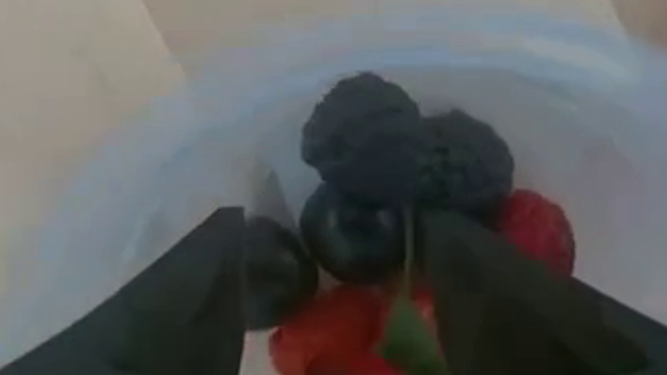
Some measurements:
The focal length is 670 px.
Gripper tips nearest to the small red fruit at pixel (553, 242) or the dark berry at pixel (351, 230)?
The dark berry.
